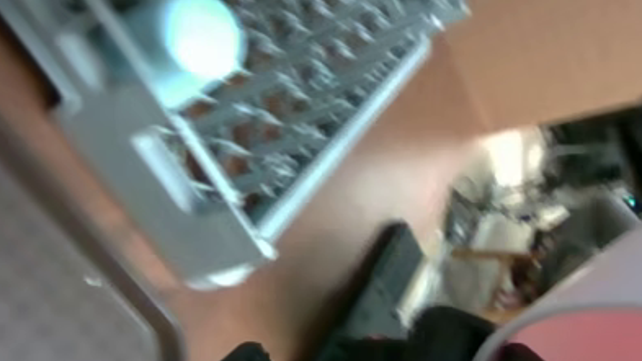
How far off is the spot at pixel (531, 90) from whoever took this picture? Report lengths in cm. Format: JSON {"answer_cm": 83.8}
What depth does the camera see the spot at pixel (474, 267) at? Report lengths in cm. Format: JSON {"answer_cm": 232.8}
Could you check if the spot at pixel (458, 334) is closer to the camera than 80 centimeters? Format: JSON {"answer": true}
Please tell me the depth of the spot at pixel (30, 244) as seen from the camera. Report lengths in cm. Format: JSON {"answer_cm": 34.5}
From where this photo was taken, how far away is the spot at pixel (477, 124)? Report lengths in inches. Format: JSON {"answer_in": 35.2}
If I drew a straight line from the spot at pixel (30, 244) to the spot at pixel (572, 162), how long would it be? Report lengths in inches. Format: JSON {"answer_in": 132.7}
